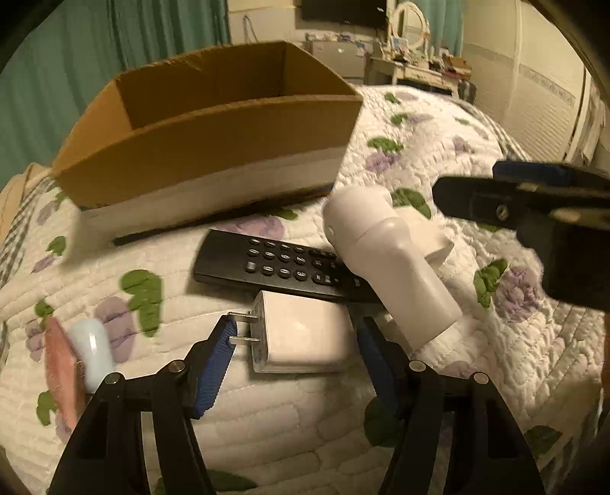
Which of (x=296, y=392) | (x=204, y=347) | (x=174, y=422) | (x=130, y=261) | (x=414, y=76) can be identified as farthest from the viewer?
(x=414, y=76)

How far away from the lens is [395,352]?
84 millimetres

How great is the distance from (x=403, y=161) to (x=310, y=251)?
0.16 m

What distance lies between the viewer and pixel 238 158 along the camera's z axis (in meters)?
0.14

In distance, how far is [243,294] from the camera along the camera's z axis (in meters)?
0.13

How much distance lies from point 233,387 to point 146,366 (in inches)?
2.07

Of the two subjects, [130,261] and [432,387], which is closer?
[432,387]

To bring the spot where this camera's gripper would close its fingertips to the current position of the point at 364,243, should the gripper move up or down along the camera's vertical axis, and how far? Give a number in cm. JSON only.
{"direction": "up", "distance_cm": 4.3}

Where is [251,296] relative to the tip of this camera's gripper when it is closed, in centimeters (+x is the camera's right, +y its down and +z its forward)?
(-2.6, -1.4, 0.2)

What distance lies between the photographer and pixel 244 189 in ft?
0.53

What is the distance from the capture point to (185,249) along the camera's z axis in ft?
0.47

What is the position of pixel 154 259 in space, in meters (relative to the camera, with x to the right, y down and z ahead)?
(-0.095, -0.001, 0.138)

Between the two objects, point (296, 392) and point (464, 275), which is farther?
point (464, 275)

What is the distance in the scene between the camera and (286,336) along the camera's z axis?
0.10 metres

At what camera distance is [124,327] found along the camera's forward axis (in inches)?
4.41

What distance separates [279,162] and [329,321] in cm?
10.9

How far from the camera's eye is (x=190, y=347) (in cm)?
11.0

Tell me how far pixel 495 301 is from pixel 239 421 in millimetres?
191

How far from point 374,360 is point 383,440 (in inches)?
1.95

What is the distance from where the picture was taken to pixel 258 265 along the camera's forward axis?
0.13 m

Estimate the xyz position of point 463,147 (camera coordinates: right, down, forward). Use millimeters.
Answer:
(205, -140, 209)

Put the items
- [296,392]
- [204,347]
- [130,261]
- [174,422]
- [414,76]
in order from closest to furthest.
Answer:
[174,422], [204,347], [296,392], [130,261], [414,76]

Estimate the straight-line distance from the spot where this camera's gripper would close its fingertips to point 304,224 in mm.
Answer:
81

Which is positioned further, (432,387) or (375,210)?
(375,210)

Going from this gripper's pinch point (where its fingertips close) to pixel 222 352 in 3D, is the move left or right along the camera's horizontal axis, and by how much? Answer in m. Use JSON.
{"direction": "left", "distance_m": 0.032}

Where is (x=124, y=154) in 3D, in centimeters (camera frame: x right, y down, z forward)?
(-9.9, -6.2, 9.8)

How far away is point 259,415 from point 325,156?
0.570 feet
